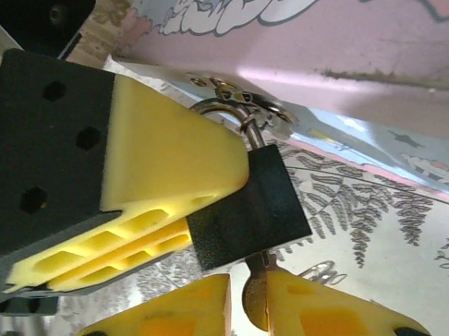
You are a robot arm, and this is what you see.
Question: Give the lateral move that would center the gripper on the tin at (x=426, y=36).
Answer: Estimate: 24 mm right.

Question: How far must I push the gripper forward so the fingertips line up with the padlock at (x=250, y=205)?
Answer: That'd be 12 mm.

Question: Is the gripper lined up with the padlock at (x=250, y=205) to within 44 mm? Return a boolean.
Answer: true

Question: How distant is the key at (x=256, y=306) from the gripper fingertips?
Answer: Approximately 6 mm.

